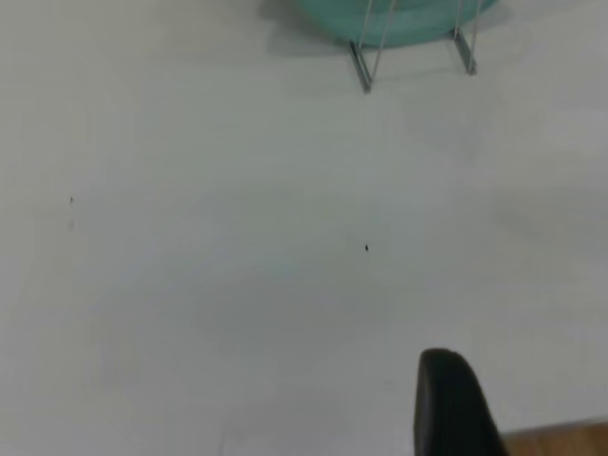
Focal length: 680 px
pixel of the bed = not found
